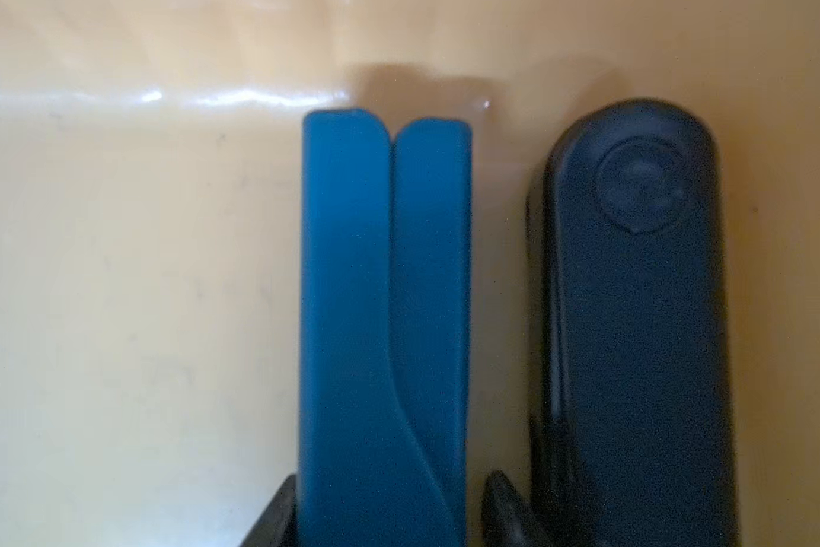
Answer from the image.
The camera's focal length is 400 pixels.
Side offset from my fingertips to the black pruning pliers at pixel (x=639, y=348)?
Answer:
Right 1.7 inches.
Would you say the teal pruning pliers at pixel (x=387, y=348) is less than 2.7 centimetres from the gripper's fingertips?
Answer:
No.
